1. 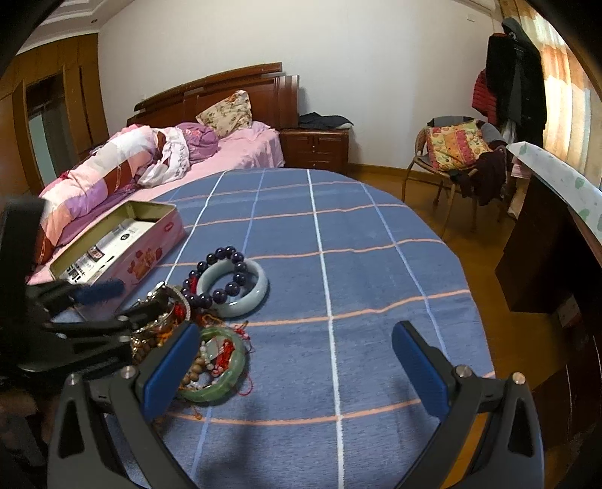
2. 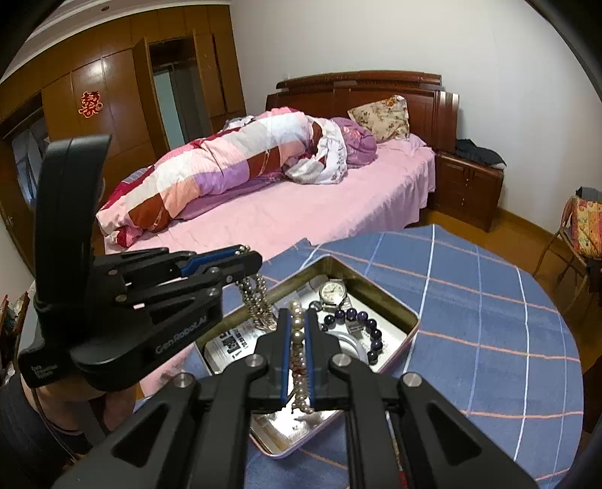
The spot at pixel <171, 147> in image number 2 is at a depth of 286 cm.
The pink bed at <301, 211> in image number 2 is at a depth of 78 cm.
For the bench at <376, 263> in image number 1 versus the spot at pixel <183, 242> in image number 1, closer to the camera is the bench at <376, 263> in image number 1.
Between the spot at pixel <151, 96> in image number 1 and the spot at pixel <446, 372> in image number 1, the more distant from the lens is the spot at pixel <151, 96> in image number 1.
